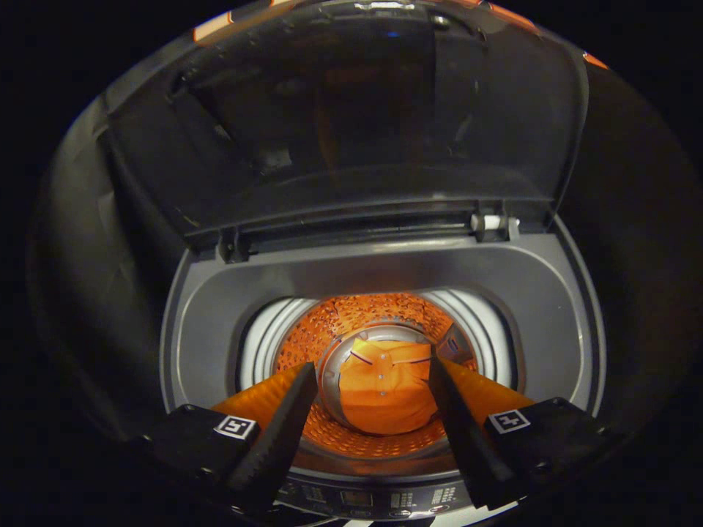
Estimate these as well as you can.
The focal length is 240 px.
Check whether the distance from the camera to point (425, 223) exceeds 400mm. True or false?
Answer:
False
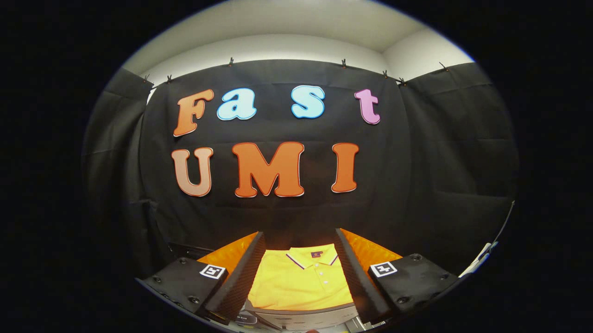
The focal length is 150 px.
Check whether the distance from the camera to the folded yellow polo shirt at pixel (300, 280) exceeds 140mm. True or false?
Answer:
True
